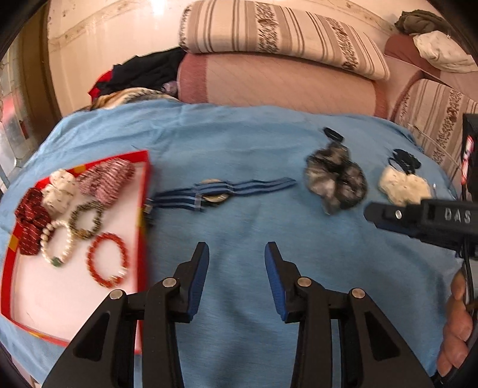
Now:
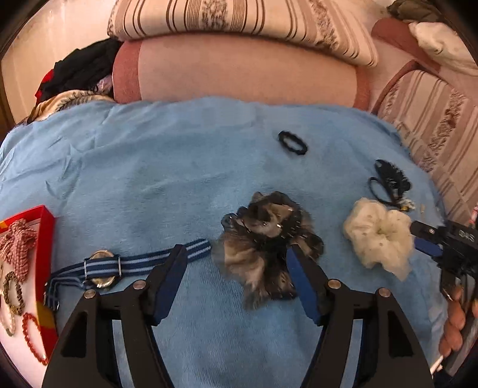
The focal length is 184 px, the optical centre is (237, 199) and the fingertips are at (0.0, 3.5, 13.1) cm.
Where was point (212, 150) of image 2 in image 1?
[281, 134]
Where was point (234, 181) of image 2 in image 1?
[301, 150]
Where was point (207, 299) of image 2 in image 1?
[298, 210]
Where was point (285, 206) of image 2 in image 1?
[342, 149]
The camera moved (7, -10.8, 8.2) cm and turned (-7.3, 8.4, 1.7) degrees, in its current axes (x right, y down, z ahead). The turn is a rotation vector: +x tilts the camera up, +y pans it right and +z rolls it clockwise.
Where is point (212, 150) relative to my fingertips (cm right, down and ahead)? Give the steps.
Same point in image 1: (281, 134)
Lens distortion: too large to triangulate
Depth by eye ~ 25.8 cm
Right of the camera ~ -3.6 cm
Down from the camera ~ -7.1 cm
From the fingertips = (right, down, depth) - fingertips = (-3.6, -7.1, 25.8) - (0.0, 3.5, 13.1) = (-3.6, -10.6, 12.7) cm
Between the fingers? no
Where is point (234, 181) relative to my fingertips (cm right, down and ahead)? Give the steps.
Same point in image 1: (301, 150)
Lens distortion: too large to triangulate
Depth by eye ~ 22.6 cm
Right of the camera = (x - centre x) * depth / focal length = (234 - 237) * 22.6 / 184 = -0.4 cm
Down from the camera = (y - centre y) * depth / focal length = (181 - 199) * 22.6 / 184 = -2.2 cm
From the fingertips = (right, down, depth) - fingertips = (-0.4, -2.2, 22.6) - (0.0, 3.5, 13.1) = (-0.4, -5.7, 9.5) cm
Between the fingers? no
